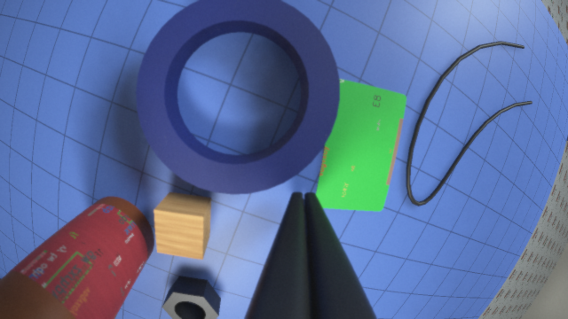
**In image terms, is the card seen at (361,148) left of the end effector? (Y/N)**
N

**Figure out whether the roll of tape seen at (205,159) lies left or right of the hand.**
left

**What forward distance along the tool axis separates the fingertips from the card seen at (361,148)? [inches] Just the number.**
0.9

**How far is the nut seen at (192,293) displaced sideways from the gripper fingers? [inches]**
left: 3.0

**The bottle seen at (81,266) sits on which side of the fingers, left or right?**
left

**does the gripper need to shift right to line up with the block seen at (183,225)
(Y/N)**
N

